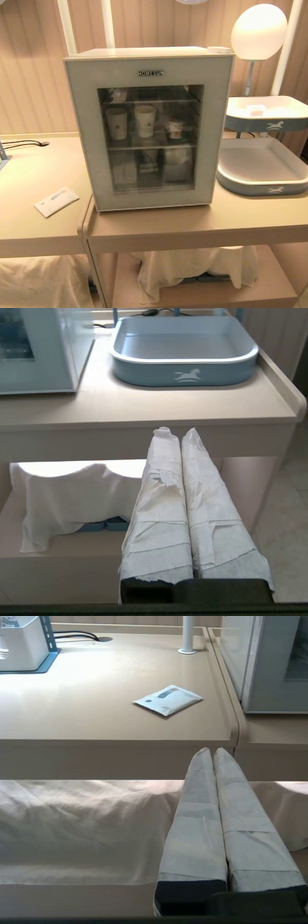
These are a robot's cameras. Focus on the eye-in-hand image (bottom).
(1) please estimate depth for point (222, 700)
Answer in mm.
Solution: That's 572 millimetres.
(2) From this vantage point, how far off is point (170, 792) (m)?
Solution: Estimated at 0.798 metres.
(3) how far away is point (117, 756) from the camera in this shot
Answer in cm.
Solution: 53.4 centimetres.
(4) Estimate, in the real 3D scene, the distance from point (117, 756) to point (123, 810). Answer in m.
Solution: Straight line: 0.311 metres.
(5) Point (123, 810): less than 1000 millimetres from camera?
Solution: Yes.
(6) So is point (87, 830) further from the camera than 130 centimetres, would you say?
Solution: No.
